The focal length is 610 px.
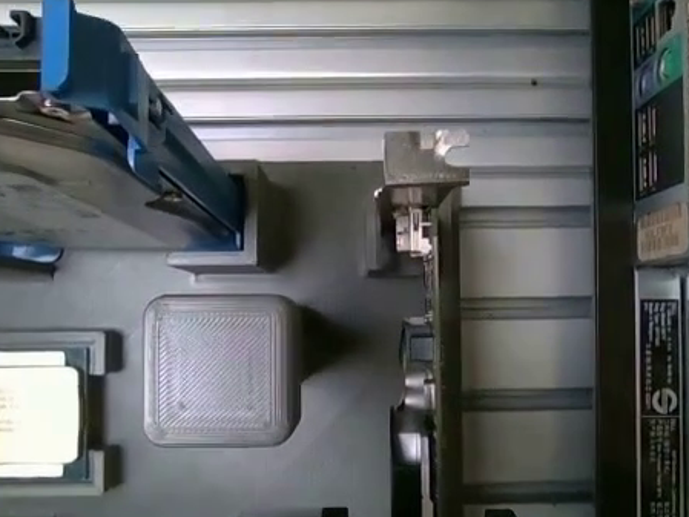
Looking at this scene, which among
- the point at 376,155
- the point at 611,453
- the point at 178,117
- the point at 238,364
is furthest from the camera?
the point at 376,155

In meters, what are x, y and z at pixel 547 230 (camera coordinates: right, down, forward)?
(0.089, -0.012, 0.262)

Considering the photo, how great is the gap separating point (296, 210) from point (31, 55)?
0.15 metres

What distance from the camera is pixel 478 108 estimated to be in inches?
10.57

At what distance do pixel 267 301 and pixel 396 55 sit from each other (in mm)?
188

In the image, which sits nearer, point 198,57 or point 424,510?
point 424,510

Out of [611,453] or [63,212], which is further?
[611,453]

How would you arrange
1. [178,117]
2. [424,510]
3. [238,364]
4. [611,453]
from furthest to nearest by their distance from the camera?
1. [611,453]
2. [424,510]
3. [178,117]
4. [238,364]

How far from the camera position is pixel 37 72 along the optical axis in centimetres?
10.9

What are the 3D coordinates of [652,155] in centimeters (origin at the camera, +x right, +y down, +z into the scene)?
(11.9, -4.0, 22.9)

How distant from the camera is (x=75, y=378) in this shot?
23.9 cm

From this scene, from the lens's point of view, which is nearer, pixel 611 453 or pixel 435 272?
pixel 435 272

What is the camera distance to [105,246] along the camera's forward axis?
243 mm

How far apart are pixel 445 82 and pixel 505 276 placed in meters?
0.09

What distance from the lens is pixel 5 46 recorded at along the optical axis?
110mm

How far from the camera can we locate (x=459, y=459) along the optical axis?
0.25 meters

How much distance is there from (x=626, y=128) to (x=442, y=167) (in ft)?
0.48

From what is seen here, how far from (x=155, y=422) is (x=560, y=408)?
19.3cm

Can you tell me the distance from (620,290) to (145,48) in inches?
9.04

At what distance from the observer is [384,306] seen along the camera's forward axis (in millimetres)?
254

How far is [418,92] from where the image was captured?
0.27 meters

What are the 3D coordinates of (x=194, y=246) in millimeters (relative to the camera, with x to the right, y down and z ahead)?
(-57, -4, 234)

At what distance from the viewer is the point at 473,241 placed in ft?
0.86
